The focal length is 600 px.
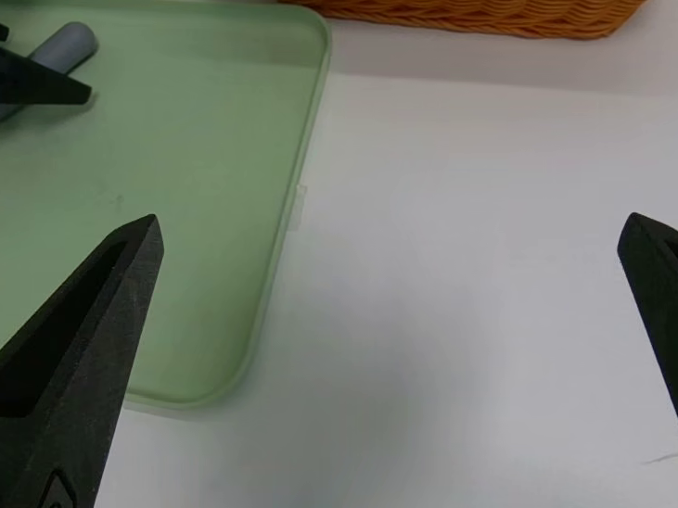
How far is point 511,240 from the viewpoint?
0.32 meters

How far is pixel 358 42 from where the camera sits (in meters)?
0.40

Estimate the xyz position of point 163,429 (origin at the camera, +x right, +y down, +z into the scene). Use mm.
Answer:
(-87, 88, 299)

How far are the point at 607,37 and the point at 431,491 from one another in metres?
0.29

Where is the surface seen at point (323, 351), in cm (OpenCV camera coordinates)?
(-0.8, 5.0, 30.8)

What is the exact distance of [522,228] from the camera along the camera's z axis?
326mm

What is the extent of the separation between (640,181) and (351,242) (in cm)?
16.2

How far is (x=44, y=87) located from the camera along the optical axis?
349mm

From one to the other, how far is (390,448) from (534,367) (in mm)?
80

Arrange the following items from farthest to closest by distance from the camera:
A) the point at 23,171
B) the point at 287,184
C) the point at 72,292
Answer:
the point at 23,171, the point at 287,184, the point at 72,292

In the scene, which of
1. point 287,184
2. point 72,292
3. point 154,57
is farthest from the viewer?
point 154,57

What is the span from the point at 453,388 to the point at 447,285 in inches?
2.13

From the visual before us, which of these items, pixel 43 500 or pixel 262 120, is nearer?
pixel 43 500

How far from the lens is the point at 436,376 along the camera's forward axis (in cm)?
29.6

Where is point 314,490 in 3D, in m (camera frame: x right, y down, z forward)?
(-0.011, 0.110, 0.279)

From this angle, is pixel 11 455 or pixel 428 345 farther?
pixel 428 345

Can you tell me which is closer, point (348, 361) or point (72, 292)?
point (72, 292)

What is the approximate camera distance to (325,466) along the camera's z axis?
28.3cm

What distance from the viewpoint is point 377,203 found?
34.3 cm

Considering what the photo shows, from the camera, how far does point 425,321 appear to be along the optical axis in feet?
1.01

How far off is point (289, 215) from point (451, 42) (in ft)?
0.52

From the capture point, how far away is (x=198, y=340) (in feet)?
1.04
